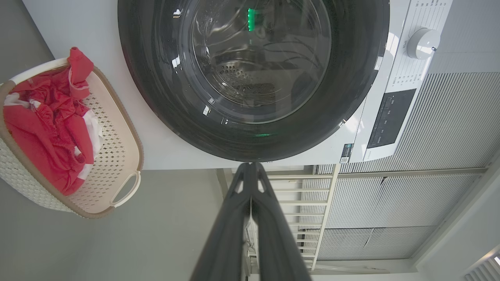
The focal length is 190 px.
> Tell me if the round knob is wider than 3 centimeters.
Yes
> Which one is more in the foreground, the round knob or the cream basket?
the round knob
